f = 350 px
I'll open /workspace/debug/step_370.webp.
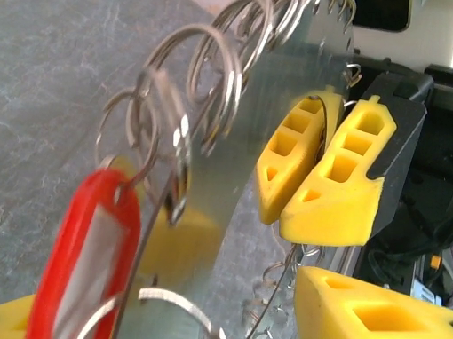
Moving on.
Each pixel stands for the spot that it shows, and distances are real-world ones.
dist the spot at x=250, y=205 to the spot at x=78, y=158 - 20.6 centimeters.
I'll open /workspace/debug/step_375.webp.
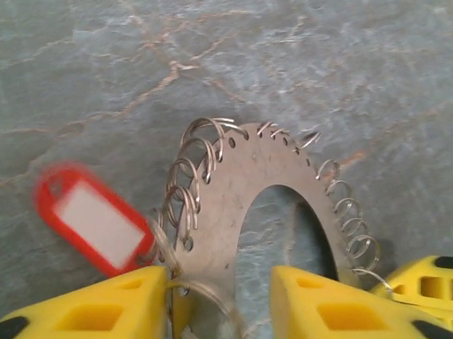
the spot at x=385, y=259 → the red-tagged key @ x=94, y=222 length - 17.7 centimeters.
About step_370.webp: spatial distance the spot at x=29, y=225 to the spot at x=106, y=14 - 40.3 centimeters.
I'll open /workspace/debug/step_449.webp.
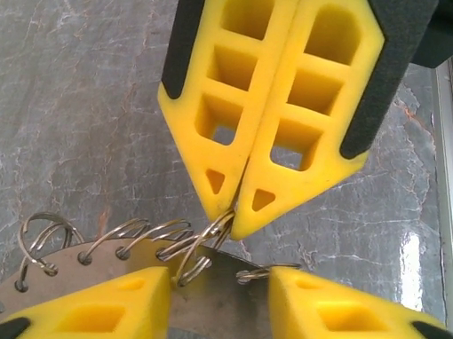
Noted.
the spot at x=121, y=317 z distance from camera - 6.9 centimeters.
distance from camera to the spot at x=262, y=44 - 7.5 centimeters.
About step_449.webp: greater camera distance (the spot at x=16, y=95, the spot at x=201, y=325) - The spot at x=16, y=95.
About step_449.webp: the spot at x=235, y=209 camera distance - 8.6 centimeters.
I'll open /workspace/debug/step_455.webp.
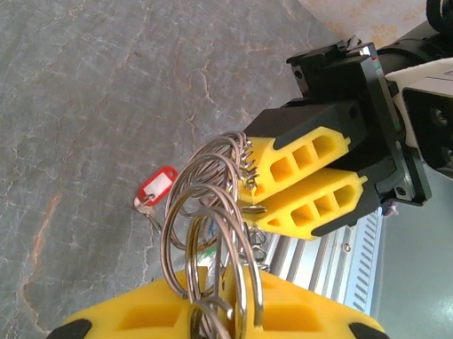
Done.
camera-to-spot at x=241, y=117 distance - 42.0 centimeters.
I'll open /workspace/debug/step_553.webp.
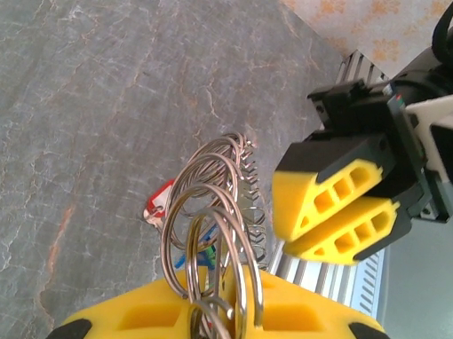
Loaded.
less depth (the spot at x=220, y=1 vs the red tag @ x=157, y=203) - The red tag @ x=157, y=203.
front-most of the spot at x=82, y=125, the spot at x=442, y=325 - The spot at x=82, y=125.
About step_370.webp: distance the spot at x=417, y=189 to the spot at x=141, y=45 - 48.3 centimeters.
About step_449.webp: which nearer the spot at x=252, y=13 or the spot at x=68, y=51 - The spot at x=252, y=13.
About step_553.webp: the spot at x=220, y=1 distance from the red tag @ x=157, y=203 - 35.8 centimeters.
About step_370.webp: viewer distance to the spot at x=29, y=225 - 30.6 centimeters.
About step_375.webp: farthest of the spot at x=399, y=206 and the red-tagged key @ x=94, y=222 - The spot at x=399, y=206.
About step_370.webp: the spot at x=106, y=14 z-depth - 56.3 centimeters.
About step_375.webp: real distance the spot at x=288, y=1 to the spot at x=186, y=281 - 19.3 centimeters.
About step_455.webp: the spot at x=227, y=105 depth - 41.5 centimeters.
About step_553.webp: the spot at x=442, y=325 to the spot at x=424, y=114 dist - 41.8 centimeters.
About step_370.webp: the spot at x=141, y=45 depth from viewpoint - 54.5 centimeters.
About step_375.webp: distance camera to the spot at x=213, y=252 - 11.6 centimeters.
